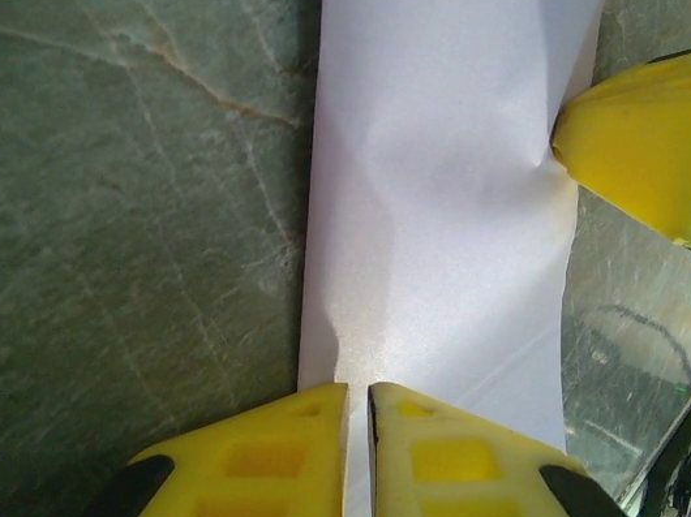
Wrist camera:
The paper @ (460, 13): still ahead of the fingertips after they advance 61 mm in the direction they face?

No.

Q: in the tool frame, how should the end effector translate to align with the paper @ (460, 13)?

Right: 19 mm / up: 66 mm.

